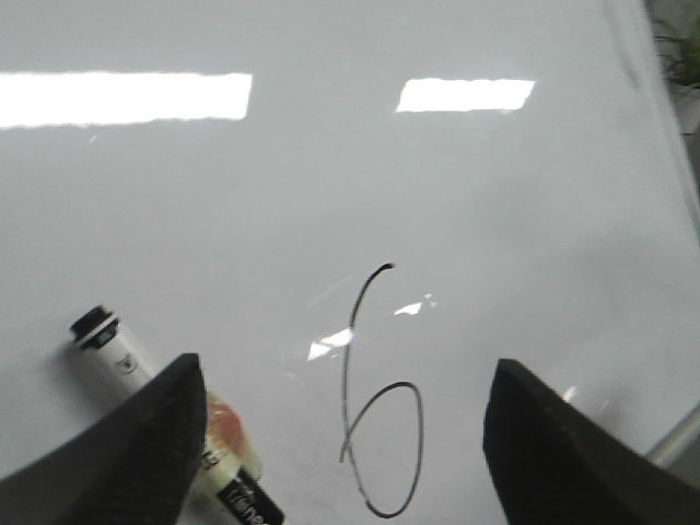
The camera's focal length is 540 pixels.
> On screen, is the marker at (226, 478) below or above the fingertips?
below
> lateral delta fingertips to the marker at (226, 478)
4.4 centimetres left
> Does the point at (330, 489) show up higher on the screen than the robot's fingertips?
no
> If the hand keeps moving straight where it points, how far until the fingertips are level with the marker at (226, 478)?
approximately 5.9 centimetres
